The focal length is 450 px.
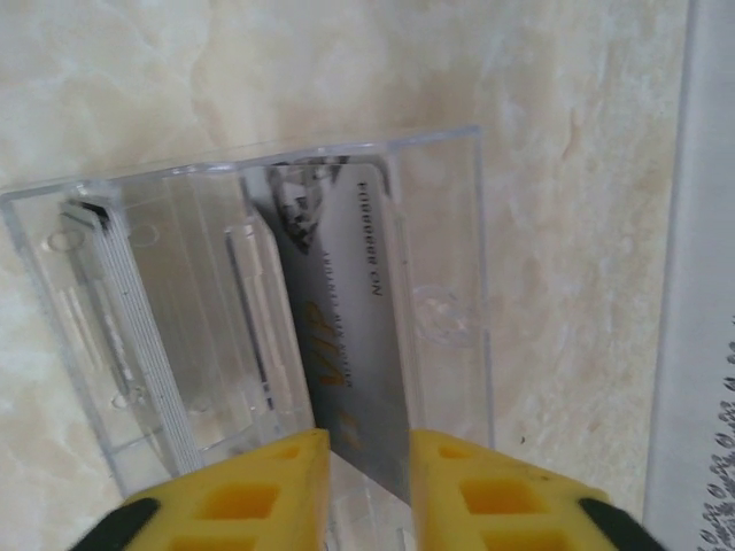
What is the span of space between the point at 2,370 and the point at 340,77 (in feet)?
0.518

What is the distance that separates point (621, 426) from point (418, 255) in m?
0.279

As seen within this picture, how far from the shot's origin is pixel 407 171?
0.677ft

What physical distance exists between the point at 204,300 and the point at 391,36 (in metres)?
0.131

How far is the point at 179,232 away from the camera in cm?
16.1

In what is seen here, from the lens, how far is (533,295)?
275 millimetres

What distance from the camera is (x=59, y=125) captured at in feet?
0.451

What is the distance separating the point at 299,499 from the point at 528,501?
0.115 feet

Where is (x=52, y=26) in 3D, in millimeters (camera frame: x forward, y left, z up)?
(131, 93, 74)

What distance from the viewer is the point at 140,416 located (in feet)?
0.560

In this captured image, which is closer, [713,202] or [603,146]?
[603,146]

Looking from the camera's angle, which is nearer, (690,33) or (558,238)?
(558,238)

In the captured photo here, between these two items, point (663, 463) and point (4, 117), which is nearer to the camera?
point (4, 117)

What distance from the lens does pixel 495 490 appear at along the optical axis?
0.071 metres

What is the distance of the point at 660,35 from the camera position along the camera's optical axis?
0.278 m

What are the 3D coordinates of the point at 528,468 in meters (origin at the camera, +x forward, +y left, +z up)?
(0.072, -0.026, -0.030)

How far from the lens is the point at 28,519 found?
0.159m
